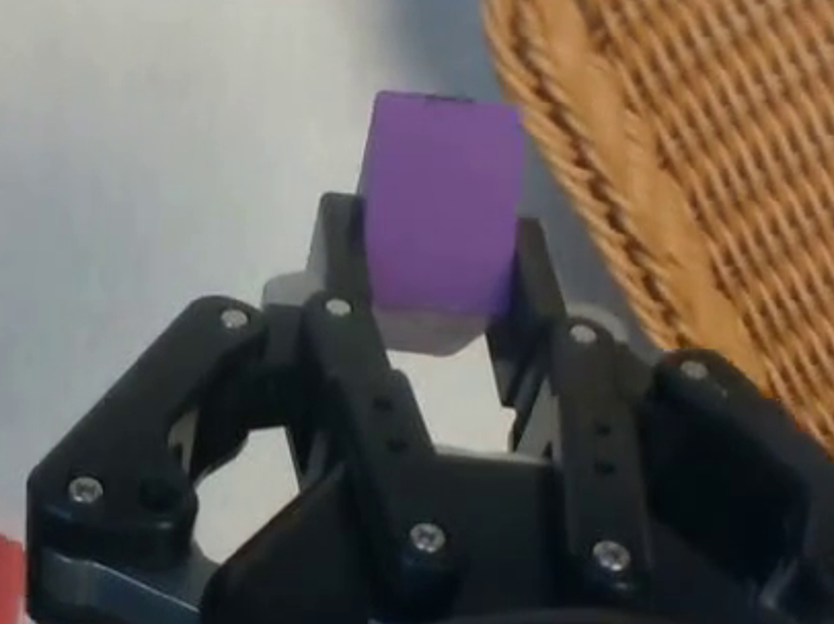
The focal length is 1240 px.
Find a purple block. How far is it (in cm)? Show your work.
Position in the image: (442, 214)
Opposite edges: (365, 217), (514, 234)
Size in pixels = √((514 - 365)² + (234 - 217)²) = 150 px
Real size ≈ 2.5 cm
Distance from the camera = focal length × real size / size in pixels = 1240 × 2.5 / 150 = 20.7 cm
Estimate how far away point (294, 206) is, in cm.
40.5
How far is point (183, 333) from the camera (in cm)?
18.1
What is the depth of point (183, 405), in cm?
16.9
